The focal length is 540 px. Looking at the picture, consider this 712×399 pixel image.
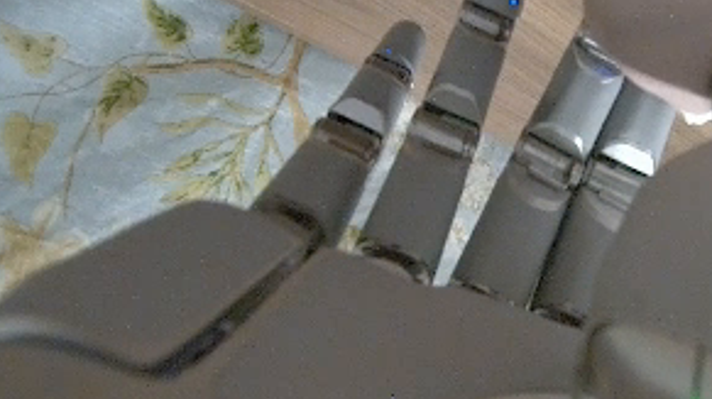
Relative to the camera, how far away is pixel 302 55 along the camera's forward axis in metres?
0.440

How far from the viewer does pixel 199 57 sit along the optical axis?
16.99 inches

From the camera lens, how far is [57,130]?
0.413 meters

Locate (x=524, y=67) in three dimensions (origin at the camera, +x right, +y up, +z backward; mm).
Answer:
(107, 79, -333)

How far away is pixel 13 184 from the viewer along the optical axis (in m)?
0.406

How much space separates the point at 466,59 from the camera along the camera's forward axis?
130 mm

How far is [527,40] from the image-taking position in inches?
11.95

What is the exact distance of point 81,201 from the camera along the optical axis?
410 millimetres

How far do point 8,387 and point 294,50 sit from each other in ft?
1.299

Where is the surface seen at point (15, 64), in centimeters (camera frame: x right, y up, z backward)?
(-19.9, 7.9, -41.2)

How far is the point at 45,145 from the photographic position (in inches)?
16.17

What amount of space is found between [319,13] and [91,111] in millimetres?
156

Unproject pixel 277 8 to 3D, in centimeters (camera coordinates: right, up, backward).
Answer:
(-4.9, 12.2, -40.2)

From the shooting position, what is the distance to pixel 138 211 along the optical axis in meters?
0.414
